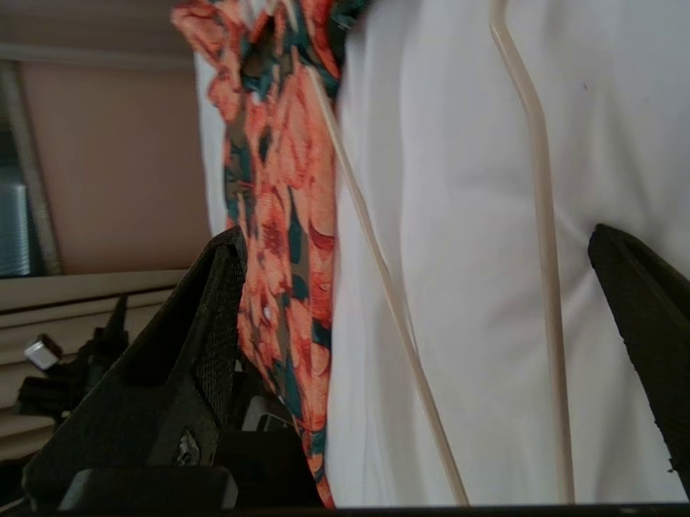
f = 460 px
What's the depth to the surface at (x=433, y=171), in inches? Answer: 6.1 in.
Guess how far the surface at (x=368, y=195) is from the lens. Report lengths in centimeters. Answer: 21.0 cm.
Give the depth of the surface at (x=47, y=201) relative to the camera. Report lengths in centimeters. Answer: 144.8 cm.
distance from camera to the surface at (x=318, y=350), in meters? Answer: 0.308 m.
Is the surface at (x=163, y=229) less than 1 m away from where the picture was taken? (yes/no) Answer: No.
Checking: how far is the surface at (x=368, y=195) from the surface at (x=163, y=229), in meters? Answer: 1.437 m.
